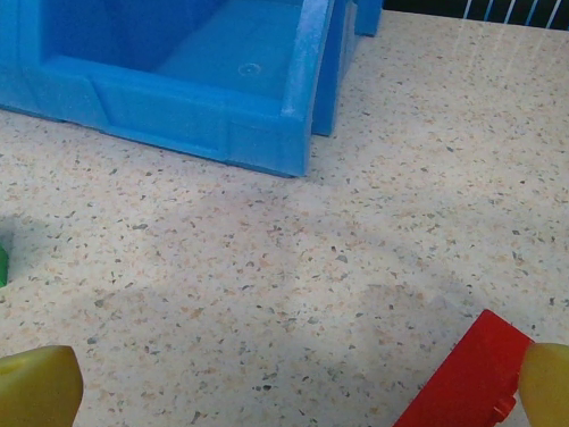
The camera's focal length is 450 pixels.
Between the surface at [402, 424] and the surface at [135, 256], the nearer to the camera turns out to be the surface at [402, 424].
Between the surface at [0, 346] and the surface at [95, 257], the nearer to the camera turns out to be the surface at [0, 346].
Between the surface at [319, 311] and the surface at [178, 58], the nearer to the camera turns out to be the surface at [319, 311].
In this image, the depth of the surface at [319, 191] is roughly 24.1 cm.
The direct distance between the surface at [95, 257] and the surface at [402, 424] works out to 15.3 cm.
